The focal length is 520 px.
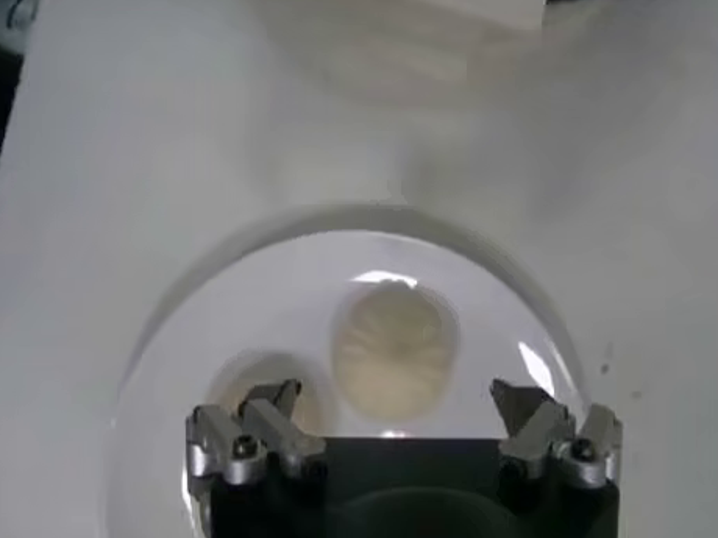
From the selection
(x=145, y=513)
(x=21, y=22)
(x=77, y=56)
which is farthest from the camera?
(x=21, y=22)

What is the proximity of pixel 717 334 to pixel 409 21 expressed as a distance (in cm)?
33.4

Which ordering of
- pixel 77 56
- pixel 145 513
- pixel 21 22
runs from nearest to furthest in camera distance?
pixel 145 513, pixel 77 56, pixel 21 22

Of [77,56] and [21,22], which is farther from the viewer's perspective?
[21,22]

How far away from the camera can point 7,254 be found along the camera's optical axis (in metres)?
0.339

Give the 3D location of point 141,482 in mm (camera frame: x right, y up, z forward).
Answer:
(-134, -132, 319)

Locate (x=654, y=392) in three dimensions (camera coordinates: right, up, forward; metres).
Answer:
(0.222, -0.093, 0.380)

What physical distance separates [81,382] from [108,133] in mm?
166

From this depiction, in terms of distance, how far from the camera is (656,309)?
386 millimetres

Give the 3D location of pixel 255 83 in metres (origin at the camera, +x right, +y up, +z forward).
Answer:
(-0.073, 0.130, 0.365)

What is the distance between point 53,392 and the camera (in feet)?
1.092

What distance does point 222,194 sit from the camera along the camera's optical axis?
0.355m

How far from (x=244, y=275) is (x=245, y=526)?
0.717 ft

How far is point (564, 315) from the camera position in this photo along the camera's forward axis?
37.5cm

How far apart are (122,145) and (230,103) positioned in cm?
7.8

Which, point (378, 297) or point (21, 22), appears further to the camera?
point (21, 22)

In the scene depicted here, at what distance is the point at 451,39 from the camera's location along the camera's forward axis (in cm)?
38.2

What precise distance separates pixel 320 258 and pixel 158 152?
0.134 m

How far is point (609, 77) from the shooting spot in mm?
395

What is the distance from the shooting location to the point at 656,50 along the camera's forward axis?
401mm

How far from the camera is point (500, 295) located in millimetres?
348

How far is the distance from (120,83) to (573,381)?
38.2cm
